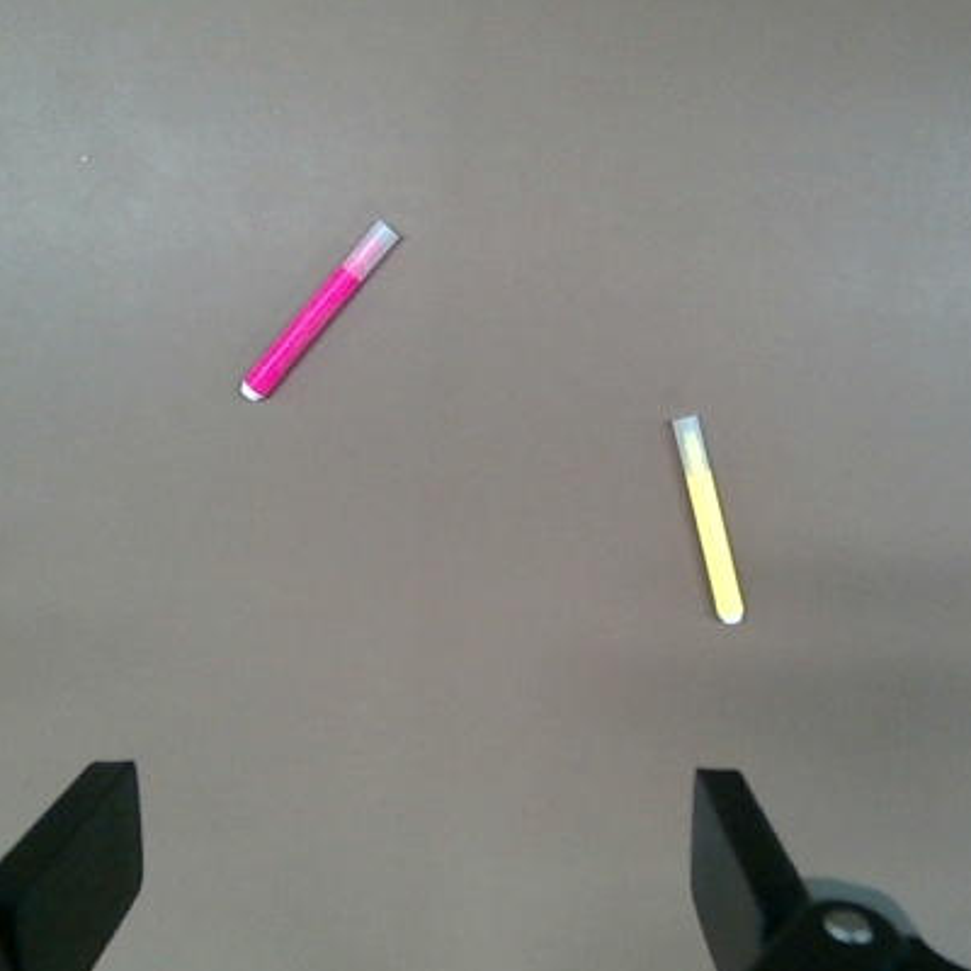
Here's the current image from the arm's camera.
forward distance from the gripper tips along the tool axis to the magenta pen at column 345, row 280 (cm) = 41.5
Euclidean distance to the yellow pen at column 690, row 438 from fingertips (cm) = 43.8
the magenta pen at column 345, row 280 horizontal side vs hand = left
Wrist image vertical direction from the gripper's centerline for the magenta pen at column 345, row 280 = up
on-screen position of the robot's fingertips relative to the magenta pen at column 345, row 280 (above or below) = below
